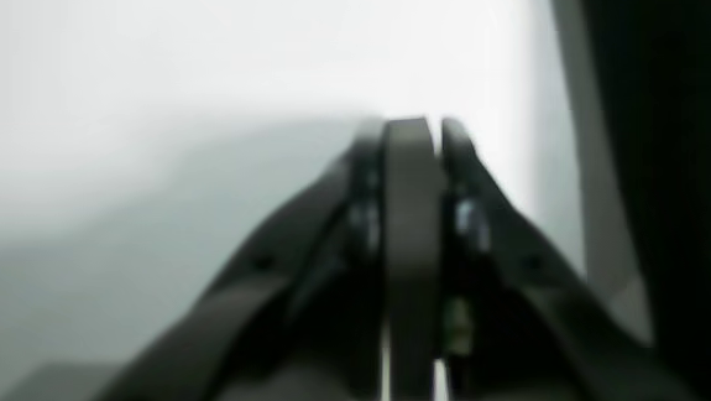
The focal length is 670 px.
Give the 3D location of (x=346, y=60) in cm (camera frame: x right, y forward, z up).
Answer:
(-0.1, 13.2, 2.8)

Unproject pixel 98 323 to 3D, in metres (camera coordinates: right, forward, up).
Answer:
(-0.048, 0.133, -0.023)

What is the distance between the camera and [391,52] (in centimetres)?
13.2

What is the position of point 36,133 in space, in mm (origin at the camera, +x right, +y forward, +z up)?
(-60, 131, 13)

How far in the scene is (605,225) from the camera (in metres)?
0.136

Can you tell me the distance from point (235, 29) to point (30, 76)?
0.039 meters

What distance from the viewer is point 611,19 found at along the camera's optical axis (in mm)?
134

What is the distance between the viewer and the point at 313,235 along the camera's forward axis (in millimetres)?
90

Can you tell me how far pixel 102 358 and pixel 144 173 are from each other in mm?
36

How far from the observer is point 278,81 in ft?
0.432

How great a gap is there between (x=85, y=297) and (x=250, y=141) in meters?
0.043

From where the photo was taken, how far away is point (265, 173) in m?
0.131

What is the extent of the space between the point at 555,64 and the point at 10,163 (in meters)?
0.108

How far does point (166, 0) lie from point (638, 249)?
0.108 metres

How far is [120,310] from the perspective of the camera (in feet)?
0.435

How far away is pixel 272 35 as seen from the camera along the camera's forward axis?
132 mm

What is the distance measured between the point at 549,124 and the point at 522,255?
5.7 centimetres

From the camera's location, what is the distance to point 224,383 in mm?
68
